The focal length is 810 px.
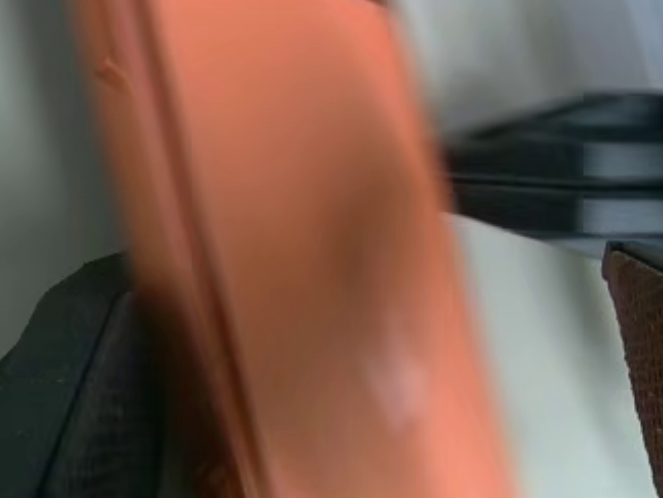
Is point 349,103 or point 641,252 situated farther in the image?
point 349,103

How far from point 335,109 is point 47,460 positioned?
7.5cm

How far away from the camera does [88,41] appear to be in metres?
0.090

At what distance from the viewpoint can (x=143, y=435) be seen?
0.278 ft

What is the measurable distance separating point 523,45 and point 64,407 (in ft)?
0.533

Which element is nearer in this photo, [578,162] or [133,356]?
[133,356]

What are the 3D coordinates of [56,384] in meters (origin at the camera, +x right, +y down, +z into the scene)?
(-0.024, 0.012, 0.070)

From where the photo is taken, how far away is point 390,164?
136 millimetres

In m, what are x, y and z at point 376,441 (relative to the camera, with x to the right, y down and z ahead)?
(0.006, 0.026, 0.110)

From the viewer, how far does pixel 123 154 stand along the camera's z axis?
0.288 ft

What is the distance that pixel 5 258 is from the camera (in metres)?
0.082

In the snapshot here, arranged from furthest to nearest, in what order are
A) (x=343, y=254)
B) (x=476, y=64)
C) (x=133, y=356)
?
(x=476, y=64), (x=343, y=254), (x=133, y=356)

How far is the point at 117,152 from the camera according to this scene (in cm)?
8.8

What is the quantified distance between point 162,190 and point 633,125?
97 mm

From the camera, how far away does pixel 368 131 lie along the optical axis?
132 mm

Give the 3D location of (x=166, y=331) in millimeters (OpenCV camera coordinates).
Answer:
(-18, 9, 87)

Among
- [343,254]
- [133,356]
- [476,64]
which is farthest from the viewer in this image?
[476,64]

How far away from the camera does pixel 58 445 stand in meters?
0.064

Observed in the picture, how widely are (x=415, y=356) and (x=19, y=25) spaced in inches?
2.94

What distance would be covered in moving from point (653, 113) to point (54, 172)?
11.2cm

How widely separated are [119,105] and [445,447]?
0.074m

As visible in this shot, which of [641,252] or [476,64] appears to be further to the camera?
[476,64]

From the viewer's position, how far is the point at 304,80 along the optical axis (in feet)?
0.383
